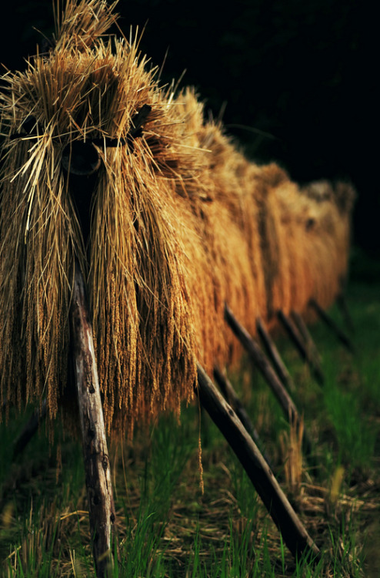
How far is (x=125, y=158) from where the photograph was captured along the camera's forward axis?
5.13 ft

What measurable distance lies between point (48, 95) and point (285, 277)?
3.33 meters

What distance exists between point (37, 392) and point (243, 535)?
876 millimetres

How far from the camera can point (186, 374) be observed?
62.9 inches

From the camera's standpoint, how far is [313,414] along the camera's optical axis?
3791mm

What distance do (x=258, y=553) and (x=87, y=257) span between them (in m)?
1.21

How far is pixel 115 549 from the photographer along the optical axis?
1.20 meters

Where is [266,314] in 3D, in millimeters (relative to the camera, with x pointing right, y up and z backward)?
(690, -232, -4176)

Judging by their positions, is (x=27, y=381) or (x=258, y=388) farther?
(x=258, y=388)

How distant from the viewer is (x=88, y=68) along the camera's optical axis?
55.4 inches

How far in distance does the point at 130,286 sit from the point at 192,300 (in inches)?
14.8

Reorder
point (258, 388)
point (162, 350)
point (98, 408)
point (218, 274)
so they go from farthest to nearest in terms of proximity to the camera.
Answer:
point (258, 388)
point (218, 274)
point (162, 350)
point (98, 408)

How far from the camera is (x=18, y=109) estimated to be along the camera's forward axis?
1.51 meters

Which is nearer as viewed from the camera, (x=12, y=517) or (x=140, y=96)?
(x=140, y=96)

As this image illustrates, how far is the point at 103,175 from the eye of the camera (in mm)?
1537

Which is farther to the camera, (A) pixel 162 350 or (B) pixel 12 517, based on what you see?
(B) pixel 12 517

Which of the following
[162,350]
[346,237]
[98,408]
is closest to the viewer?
[98,408]

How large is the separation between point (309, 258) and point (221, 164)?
12.0ft

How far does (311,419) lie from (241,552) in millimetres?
2077

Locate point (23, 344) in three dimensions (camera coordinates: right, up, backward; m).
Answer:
(-0.53, -0.17, -1.46)

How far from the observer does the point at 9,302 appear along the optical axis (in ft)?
4.80

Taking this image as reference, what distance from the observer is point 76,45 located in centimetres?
152

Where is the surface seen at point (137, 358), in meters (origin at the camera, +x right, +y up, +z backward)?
(-0.18, -0.24, -1.56)
